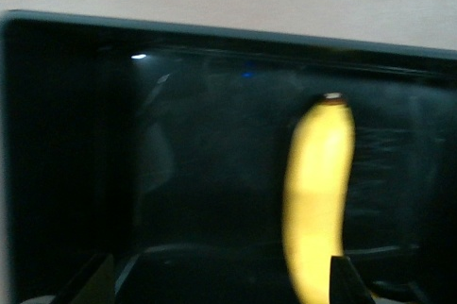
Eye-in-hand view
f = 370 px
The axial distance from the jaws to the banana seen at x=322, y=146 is 7.2 cm.
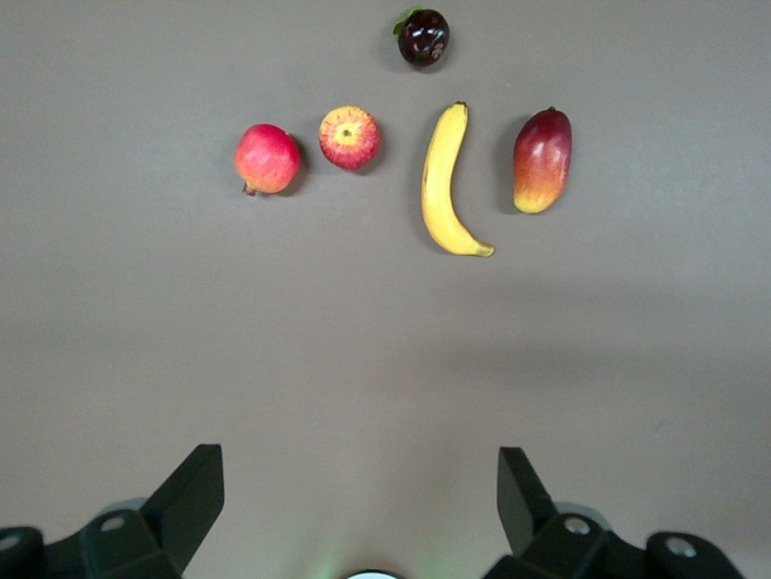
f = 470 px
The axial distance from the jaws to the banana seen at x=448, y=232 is 42.6 cm.
